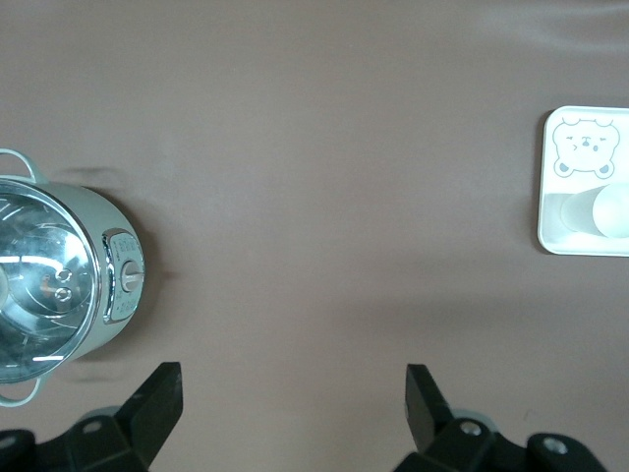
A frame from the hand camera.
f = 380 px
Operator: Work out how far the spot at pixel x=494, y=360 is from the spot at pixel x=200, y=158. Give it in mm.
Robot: 545 mm
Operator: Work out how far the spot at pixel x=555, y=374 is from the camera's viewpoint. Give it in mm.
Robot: 589 mm
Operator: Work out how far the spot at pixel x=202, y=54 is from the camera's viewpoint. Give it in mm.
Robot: 563 mm
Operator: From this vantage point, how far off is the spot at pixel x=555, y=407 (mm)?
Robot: 591 mm
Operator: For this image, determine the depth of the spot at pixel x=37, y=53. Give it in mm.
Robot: 559 mm
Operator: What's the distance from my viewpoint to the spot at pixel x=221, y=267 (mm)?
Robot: 577 mm
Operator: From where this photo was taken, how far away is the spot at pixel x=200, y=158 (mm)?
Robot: 569 mm
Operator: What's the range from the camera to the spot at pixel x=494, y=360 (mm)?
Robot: 587 mm
